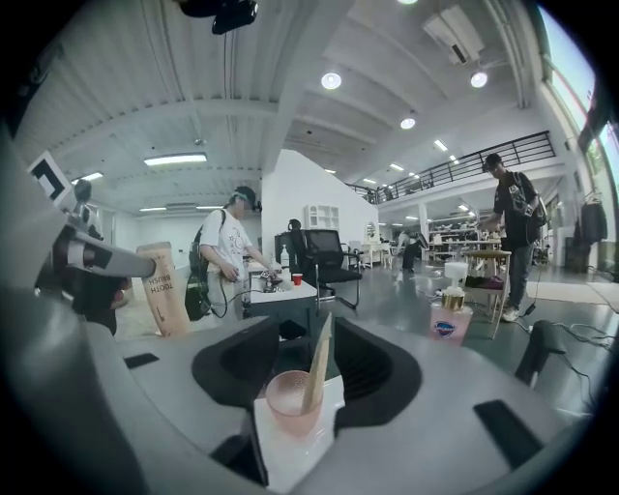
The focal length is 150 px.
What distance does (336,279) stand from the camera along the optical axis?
1412 mm

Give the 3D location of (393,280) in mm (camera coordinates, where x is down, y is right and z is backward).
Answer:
(725, 1710, -2704)

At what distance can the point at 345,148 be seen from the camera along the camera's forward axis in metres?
6.257

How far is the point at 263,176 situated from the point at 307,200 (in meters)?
1.347

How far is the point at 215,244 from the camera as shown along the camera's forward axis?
2.942 ft

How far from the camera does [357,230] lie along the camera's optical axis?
172.34 inches

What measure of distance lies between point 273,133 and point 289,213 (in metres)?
2.013

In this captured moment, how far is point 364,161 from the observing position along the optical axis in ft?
21.364

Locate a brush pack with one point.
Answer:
(164, 289)

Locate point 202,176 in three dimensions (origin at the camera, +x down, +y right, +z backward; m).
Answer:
(-1.653, -2.551, -2.867)

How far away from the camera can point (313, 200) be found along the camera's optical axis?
3.892 m

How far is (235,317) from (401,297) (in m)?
2.058

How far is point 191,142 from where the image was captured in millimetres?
1802

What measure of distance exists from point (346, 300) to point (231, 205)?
69.62 inches

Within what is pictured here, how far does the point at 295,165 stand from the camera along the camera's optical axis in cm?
375.1

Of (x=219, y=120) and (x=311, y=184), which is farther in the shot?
(x=311, y=184)

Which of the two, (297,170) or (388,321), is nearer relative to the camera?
(388,321)

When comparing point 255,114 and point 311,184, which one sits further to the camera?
point 311,184
